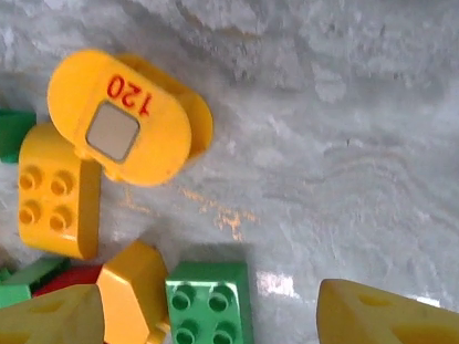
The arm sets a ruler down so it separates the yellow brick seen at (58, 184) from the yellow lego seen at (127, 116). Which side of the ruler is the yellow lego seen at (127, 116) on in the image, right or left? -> right
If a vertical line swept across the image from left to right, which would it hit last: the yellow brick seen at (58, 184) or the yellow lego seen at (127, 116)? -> the yellow lego
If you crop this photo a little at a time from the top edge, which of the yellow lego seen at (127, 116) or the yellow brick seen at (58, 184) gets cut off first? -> the yellow lego
